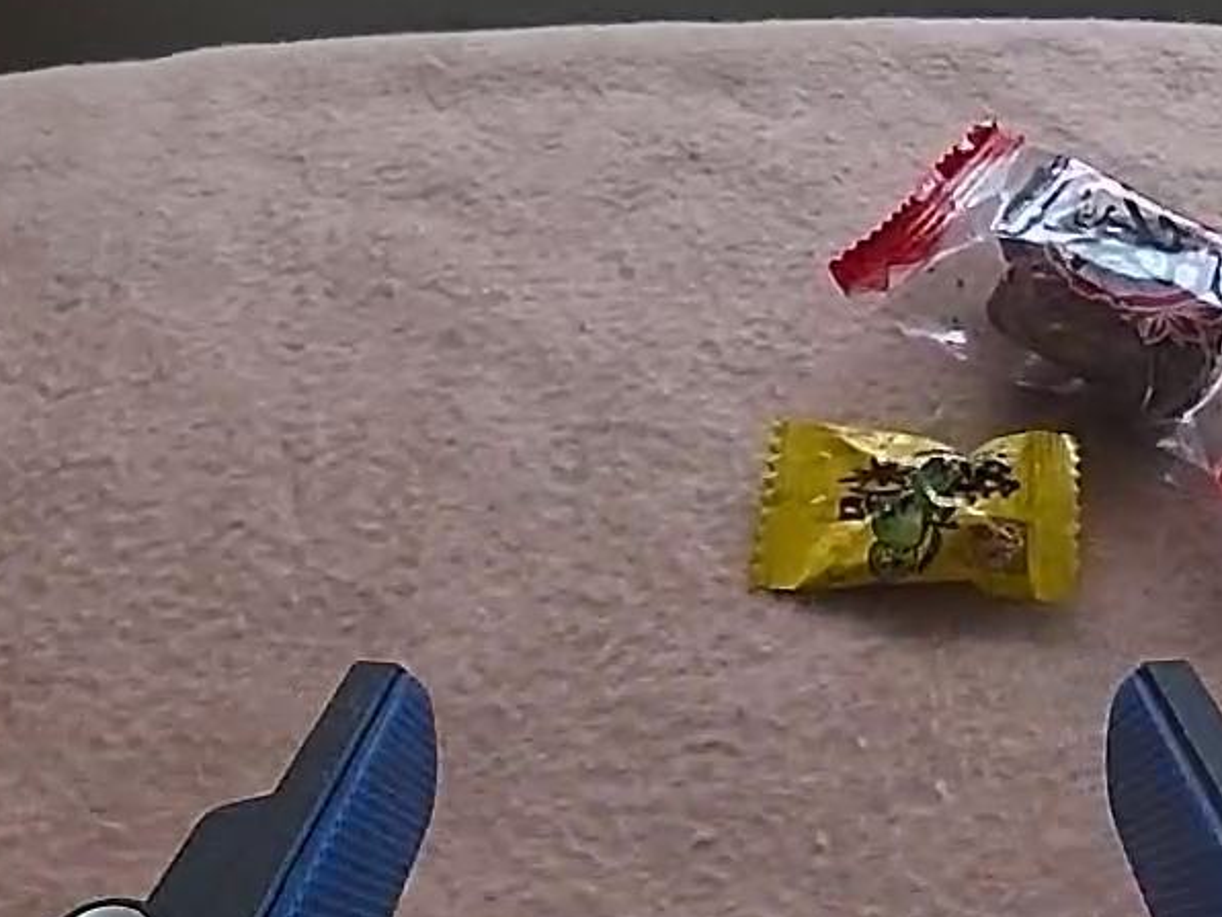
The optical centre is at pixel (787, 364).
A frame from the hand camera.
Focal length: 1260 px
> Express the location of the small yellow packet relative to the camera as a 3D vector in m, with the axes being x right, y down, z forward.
[0.013, 0.023, 0.190]
